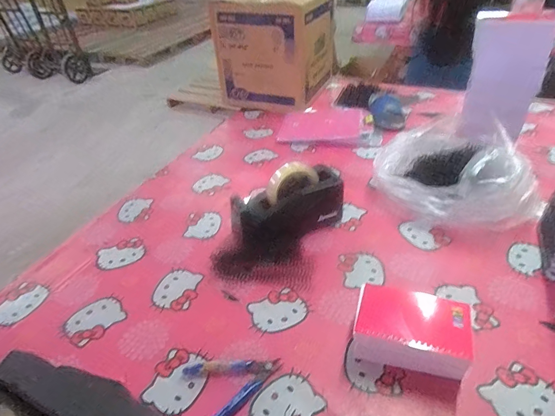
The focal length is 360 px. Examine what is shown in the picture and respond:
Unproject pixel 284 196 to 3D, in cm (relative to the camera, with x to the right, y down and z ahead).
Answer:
(1.3, -1.9, 63.3)

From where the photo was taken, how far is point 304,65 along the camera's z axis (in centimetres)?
106.3

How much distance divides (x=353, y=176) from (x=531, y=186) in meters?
0.343

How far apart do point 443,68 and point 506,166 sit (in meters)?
1.466

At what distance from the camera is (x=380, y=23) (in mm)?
2096

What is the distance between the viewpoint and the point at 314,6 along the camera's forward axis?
1.010 metres

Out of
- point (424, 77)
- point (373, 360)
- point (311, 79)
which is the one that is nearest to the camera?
point (373, 360)

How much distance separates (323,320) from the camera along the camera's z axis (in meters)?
0.521

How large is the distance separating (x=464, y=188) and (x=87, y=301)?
0.655 m

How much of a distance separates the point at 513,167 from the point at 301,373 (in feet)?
1.537

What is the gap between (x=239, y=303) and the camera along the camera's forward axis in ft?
1.834

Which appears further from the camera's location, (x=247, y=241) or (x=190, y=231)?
(x=190, y=231)

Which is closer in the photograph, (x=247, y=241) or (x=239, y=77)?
(x=247, y=241)

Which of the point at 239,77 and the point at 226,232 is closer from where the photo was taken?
the point at 226,232

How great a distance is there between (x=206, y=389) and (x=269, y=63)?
35.78 inches

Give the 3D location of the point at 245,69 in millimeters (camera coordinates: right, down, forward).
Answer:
(-99, -429, 1113)

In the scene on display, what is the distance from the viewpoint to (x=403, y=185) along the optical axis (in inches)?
26.79

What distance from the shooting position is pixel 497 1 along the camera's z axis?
163.5 centimetres

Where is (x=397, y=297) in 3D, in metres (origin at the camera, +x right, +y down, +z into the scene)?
(0.158, 0.117, 0.467)

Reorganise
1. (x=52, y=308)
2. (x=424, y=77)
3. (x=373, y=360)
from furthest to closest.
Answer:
(x=424, y=77)
(x=52, y=308)
(x=373, y=360)

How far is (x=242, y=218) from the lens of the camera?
24.10 inches

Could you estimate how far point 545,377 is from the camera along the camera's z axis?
43.1 cm

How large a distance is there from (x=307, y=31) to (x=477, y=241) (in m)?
0.745
